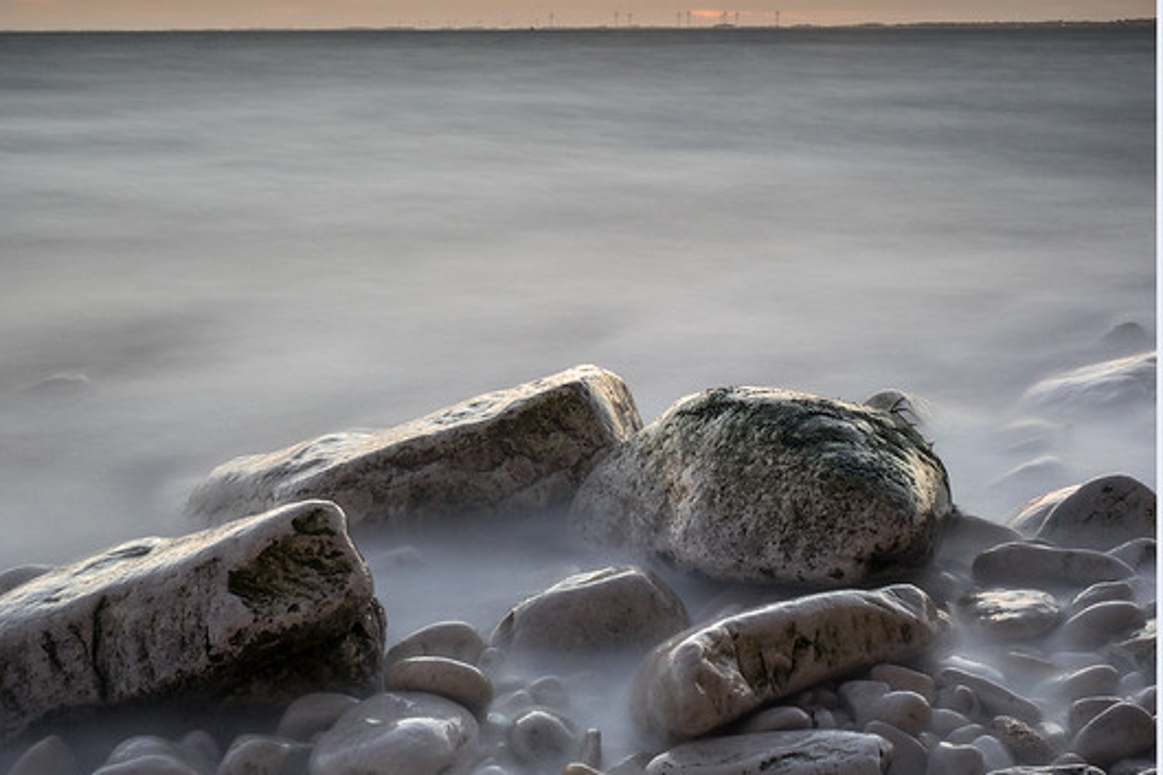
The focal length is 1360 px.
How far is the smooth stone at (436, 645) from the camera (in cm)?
335.4
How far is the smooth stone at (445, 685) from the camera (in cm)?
307.2
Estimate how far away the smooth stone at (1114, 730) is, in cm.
273.6
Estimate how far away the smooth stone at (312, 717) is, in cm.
301.4
